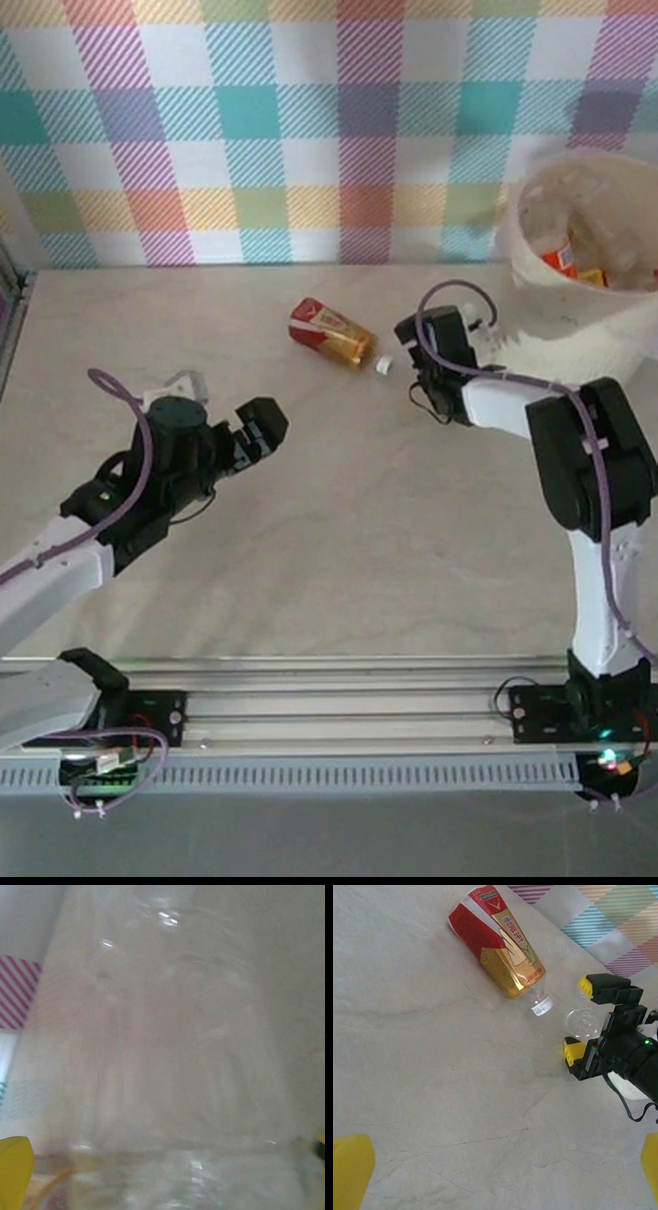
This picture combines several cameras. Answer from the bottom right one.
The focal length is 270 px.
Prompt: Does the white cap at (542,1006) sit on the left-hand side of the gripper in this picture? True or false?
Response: False

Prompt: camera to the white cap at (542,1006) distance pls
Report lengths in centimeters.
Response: Around 37.9 cm

